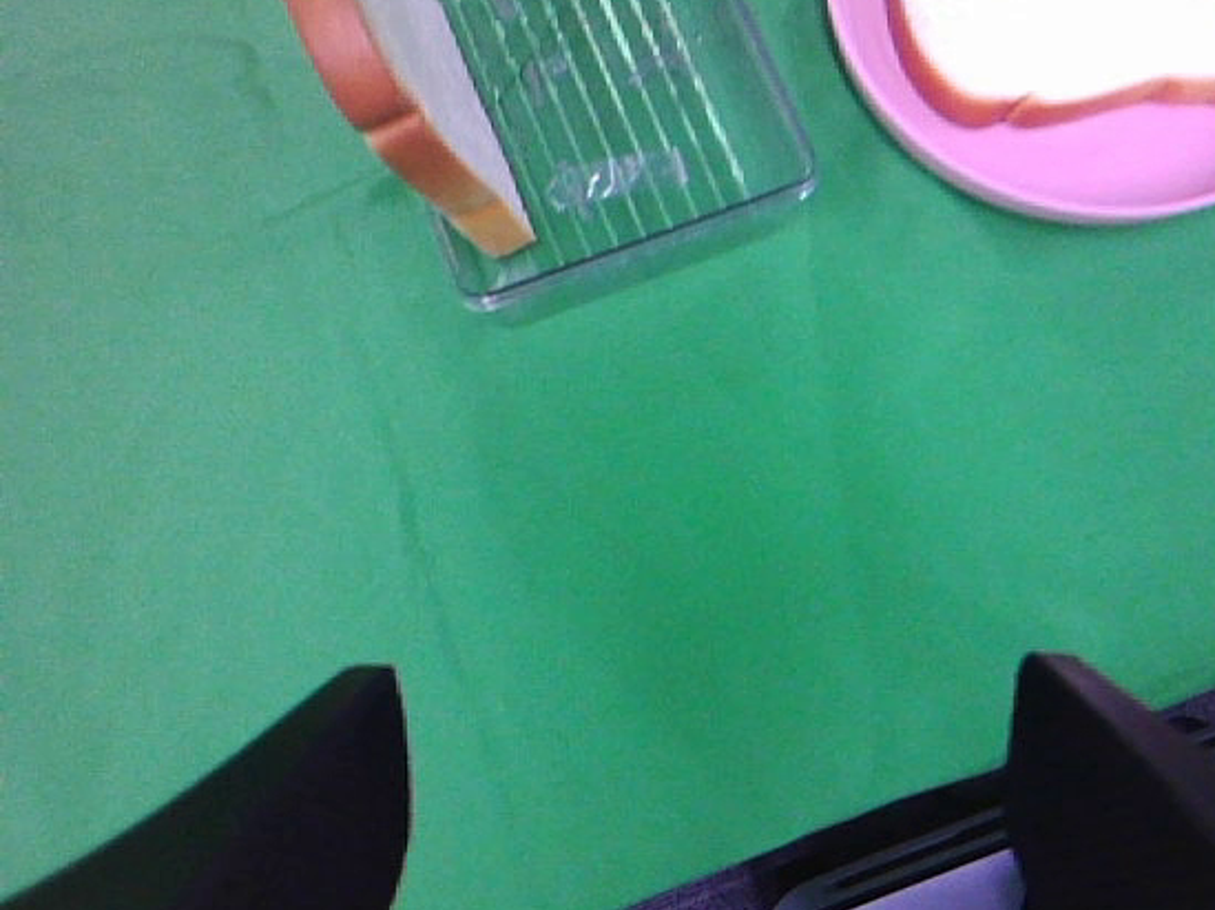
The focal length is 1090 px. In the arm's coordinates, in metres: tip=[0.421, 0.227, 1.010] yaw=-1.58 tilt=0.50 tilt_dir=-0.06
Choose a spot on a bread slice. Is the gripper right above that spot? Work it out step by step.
Bread slice: pixel (1025, 45)
Going straight down, the gripper lands at: (663, 643)
Offset right in the image ≈ 0.133 m
Offset up in the image ≈ 0.227 m
Image right, in the arm's axes = (cos(yaw), sin(yaw)) = (cos(-1.58), sin(-1.58)) = (-0.009, -1.000)
Image up, in the arm's axes = (-sin(yaw), cos(yaw)) = (1.000, -0.009)
Move = offset right × image right + offset up × image up = 0.133 × (-0.009, -1.000) + 0.227 × (1.000, -0.009) = (0.226, -0.135) m
Target = tip + move = (0.421, 0.227) + (0.226, -0.135) = (0.647, 0.092) m
Distance to move = √(0.226² + (-0.135)²) = 0.263 m
Lined up (within 0.02 m)? 0.263 ≥ 0.02, so no
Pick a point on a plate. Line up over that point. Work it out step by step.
Plate: pixel (1147, 160)
Going straight down, the gripper lands at: (663, 643)
Offset right in the image ≈ 0.184 m
Offset up in the image ≈ 0.189 m
Image right, in the arm's axes = (cos(yaw), sin(yaw)) = (cos(-1.58), sin(-1.58)) = (-0.009, -1.000)
Image up, in the arm's axes = (-sin(yaw), cos(yaw)) = (1.000, -0.009)
Move = offset right × image right + offset up × image up = 0.184 × (-0.009, -1.000) + 0.189 × (1.000, -0.009) = (0.187, -0.186) m
Target = tip + move = (0.421, 0.227) + (0.187, -0.186) = (0.608, 0.041) m
Distance to move = √(0.187² + (-0.186)²) = 0.264 m
Lined up to begin with (within 0.02 m)? 0.264 ≥ 0.02, so no
